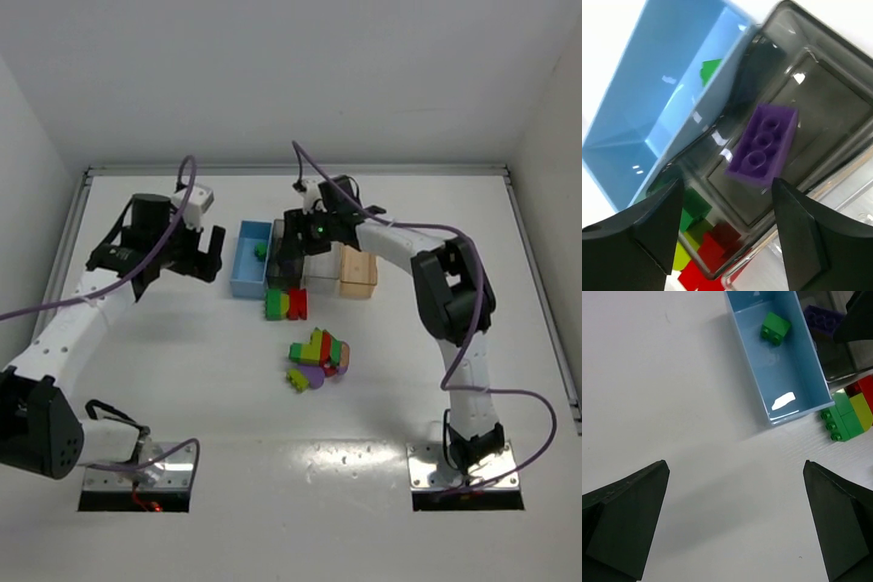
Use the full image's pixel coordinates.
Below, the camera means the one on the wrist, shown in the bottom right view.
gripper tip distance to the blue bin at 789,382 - 8.3 inches
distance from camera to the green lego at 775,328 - 11.5 inches
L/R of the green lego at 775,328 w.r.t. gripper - right
